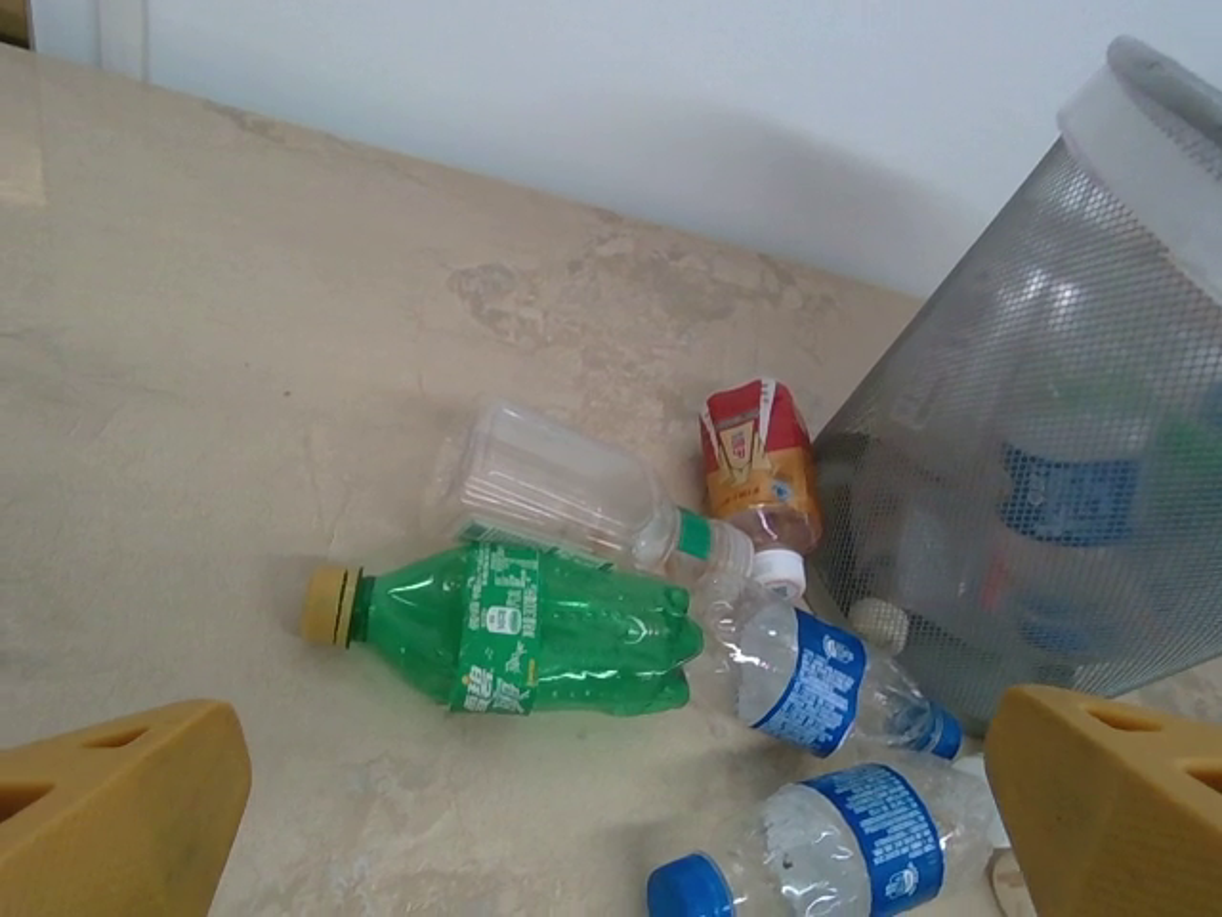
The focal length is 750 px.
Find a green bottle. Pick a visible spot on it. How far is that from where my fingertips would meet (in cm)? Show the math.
Where the fingertips would meet: at (609, 725), depth ≈ 9.4 cm
Green bottle: at (499, 629), depth ≈ 29.2 cm
Forward = object depth − fingertip depth = 29.2 − 9.4 = 19.8 cm
Right of the fingertips ≈ -4.1 cm
Down from the fingertips ≈ 3.5 cm
Total distance = √(forward² + right² + down²) = √(19.8² + (-4.1)² + 3.5²) = 20.5 cm
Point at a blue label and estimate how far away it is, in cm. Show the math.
Position in the image: (812, 717)
Opposite edges: (797, 743), (837, 629)
Apparent span = √((837 − 797)² + (743 − 629)²) = 121 px
Actual span ≈ 5.6 cm
Depth = focal length × actual span ÷ apparent span = 750 × 5.6 ÷ 121 = 34.7 cm
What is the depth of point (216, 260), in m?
0.41
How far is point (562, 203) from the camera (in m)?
0.61
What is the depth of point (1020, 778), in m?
0.09
